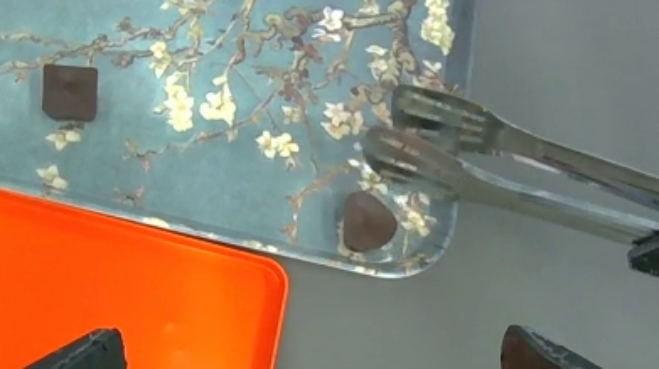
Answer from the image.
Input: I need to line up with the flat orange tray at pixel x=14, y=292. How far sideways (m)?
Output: 0.147 metres to the left, approximately.
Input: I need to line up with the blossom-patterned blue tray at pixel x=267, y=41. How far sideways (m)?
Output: 0.027 metres to the left, approximately.
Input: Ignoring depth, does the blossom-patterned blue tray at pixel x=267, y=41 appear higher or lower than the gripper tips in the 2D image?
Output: The blossom-patterned blue tray at pixel x=267, y=41 is higher in the 2D image.
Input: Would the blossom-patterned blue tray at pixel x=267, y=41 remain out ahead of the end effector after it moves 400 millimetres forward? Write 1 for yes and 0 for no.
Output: 0
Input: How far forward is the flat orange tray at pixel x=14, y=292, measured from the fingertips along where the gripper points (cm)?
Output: Close to 11.4 centimetres.
